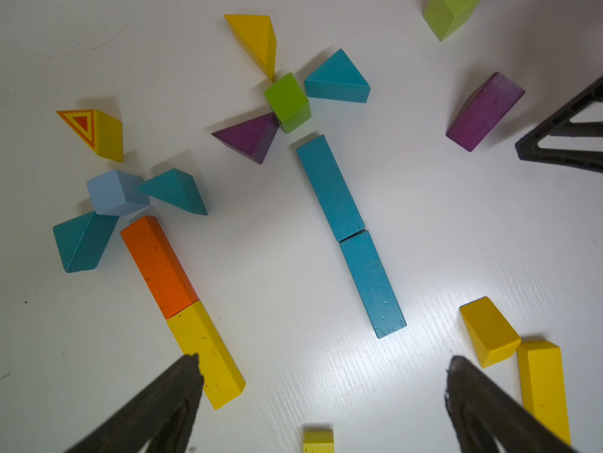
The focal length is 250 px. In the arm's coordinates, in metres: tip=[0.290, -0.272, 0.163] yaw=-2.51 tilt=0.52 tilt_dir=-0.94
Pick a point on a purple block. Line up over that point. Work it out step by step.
Purple block: pixel (498, 93)
Going straight down, the gripper lands at: (323, 290)
Offset right in the picture ~ 0.149 m
Offset up in the picture ~ 0.160 m
Picture right, in the arm's axes = (cos(yaw), sin(yaw)) = (cos(-2.51), sin(-2.51)) = (-0.807, -0.590)
Picture up, in the arm's axes = (-sin(yaw), cos(yaw)) = (0.590, -0.807)
Move = offset right * picture right + offset up * picture up = 0.149 * (-0.807, -0.590) + 0.160 * (0.590, -0.807) = (-0.026, -0.217) m
New position = tip + move = (0.290, -0.272) + (-0.026, -0.217) = (0.264, -0.489) m
Length of the move = sqrt((-0.026)**2 + (-0.217)**2) = 0.219 m
Lined up before moving (within 0.02 m)? 0.219 >= 0.02, so no
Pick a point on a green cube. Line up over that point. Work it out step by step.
Green cube: pixel (285, 95)
Going straight down, the gripper lands at: (323, 290)
Offset right in the picture ~ -0.032 m
Offset up in the picture ~ 0.162 m
Picture right, in the arm's axes = (cos(yaw), sin(yaw)) = (cos(-2.51), sin(-2.51)) = (-0.807, -0.590)
Picture up, in the arm's axes = (-sin(yaw), cos(yaw)) = (0.590, -0.807)
Move = offset right * picture right + offset up * picture up = -0.032 * (-0.807, -0.590) + 0.162 * (0.590, -0.807) = (0.121, -0.112) m
New position = tip + move = (0.290, -0.272) + (0.121, -0.112) = (0.411, -0.384) m
Length of the move = sqrt(0.121**2 + (-0.112)**2) = 0.165 m
Lined up before moving (within 0.02 m)? 0.165 >= 0.02, so no
